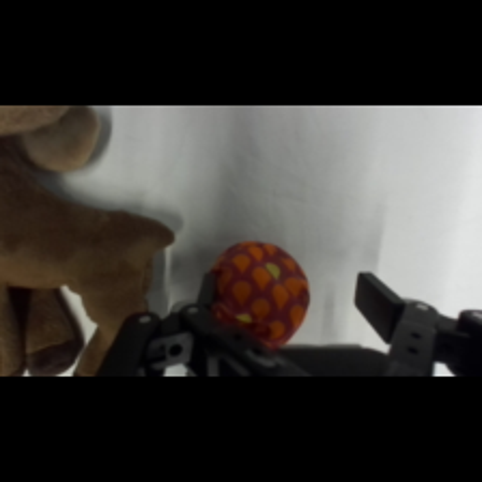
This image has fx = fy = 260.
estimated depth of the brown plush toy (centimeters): 12
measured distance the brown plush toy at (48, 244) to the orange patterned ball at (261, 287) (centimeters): 10
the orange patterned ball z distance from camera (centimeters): 14
